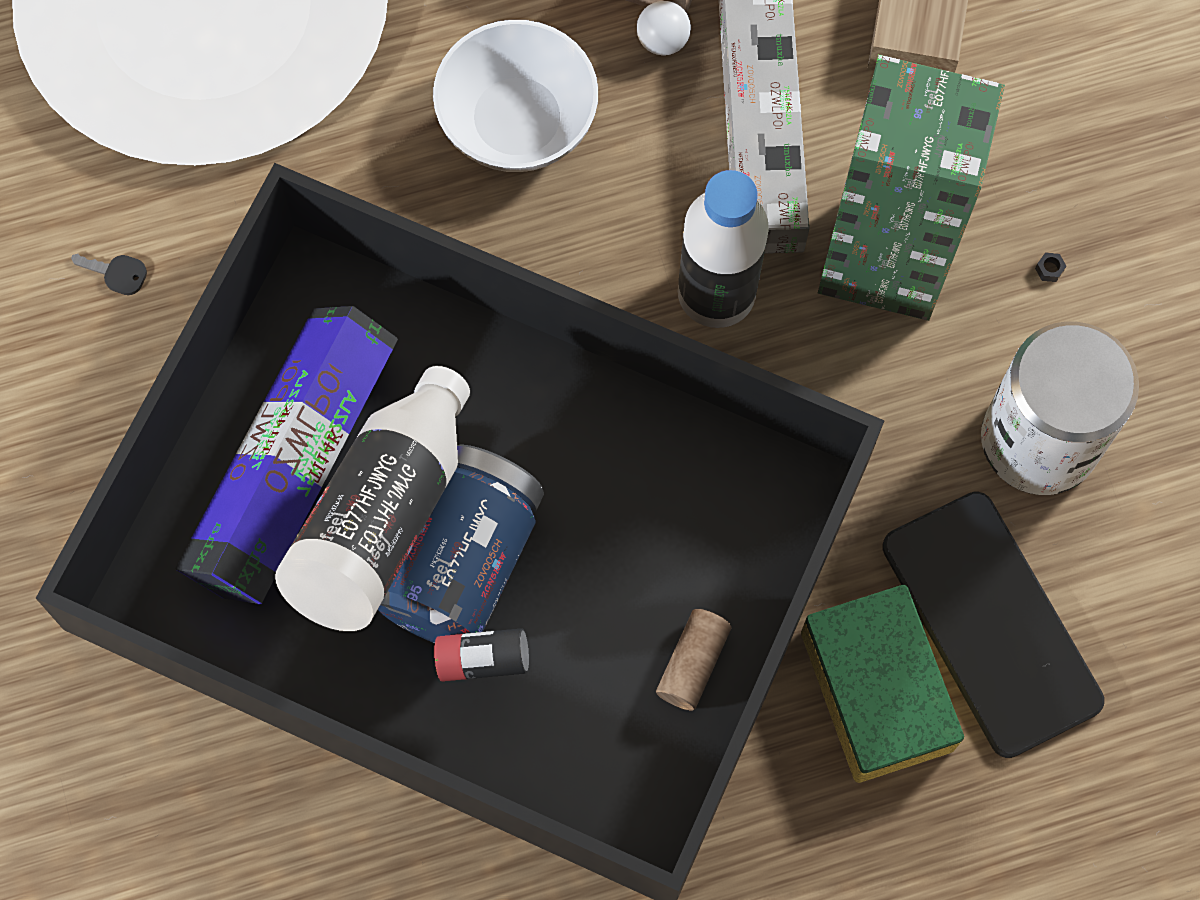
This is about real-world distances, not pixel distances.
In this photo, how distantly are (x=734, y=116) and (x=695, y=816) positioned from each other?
1.438ft

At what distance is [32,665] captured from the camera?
4.467ft

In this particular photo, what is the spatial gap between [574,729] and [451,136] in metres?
0.381

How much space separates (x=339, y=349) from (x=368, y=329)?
0.024m

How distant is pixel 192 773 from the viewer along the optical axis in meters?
1.342

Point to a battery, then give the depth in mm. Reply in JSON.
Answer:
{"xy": [481, 654], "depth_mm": 1293}

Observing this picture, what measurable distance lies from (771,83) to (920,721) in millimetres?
417

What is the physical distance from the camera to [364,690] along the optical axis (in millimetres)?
1355

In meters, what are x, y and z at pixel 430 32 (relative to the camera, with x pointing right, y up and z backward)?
(-0.111, 0.274, -1.498)

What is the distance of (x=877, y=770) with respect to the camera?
131.7 cm

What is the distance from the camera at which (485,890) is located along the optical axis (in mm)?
1322

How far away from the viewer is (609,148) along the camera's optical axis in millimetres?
1473

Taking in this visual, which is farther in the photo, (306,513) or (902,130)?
(306,513)

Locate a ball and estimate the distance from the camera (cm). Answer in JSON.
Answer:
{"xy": [663, 28], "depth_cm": 146.4}

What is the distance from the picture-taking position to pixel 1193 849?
133.3cm

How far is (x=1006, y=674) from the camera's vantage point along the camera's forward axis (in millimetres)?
1356

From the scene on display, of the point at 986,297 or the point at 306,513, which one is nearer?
the point at 306,513

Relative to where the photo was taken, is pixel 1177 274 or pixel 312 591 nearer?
pixel 312 591

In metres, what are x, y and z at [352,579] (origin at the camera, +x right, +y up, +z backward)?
(-0.133, -0.070, -1.228)
